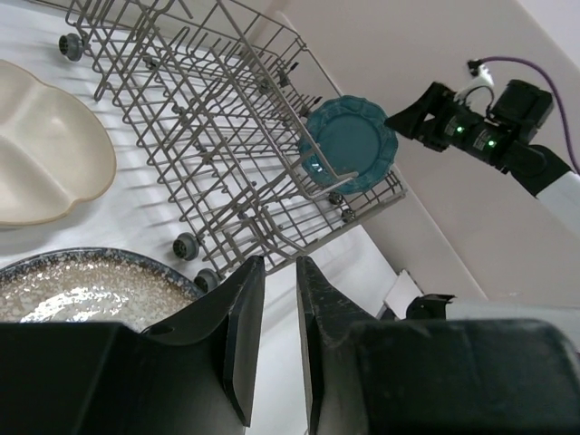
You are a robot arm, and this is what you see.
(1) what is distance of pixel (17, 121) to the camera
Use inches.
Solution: 15.6 in or so.
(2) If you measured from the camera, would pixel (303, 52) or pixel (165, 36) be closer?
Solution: Pixel (165, 36).
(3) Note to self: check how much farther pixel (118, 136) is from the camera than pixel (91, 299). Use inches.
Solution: Pixel (118, 136) sits 5.7 in further back.
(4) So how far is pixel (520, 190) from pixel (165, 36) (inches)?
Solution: The distance is about 32.6 in.
